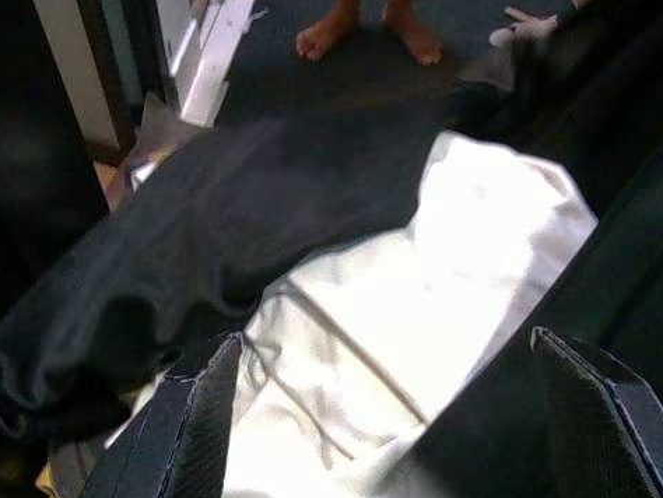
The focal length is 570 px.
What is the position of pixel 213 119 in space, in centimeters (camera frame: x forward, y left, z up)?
(109.1, 22.7, 24.7)

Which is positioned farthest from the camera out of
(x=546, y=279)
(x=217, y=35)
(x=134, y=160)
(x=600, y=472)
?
(x=217, y=35)

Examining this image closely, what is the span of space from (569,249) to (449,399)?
113mm

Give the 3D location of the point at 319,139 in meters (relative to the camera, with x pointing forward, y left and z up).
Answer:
(0.275, 0.006, 0.052)

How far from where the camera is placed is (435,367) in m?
0.214

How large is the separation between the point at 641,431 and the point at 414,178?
19.3cm

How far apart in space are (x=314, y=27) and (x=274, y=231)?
3.651 ft

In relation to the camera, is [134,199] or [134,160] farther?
[134,160]

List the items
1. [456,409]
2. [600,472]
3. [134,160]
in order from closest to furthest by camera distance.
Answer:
1. [600,472]
2. [456,409]
3. [134,160]

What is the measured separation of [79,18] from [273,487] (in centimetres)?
84.2

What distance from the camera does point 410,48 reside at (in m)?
1.258

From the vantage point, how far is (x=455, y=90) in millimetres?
292

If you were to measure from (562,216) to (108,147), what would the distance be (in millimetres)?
868

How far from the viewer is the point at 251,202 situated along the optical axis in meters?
0.244

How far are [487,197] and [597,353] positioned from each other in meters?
0.184

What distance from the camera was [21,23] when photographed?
0.907 ft

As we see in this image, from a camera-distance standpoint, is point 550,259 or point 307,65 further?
point 307,65

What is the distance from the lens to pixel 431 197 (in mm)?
261

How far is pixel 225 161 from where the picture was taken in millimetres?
276

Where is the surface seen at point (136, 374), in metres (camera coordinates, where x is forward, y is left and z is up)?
(0.231, 0.081, -0.052)

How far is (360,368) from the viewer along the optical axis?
0.217 metres

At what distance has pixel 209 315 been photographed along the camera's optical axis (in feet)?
0.735

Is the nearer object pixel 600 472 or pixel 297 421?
pixel 600 472
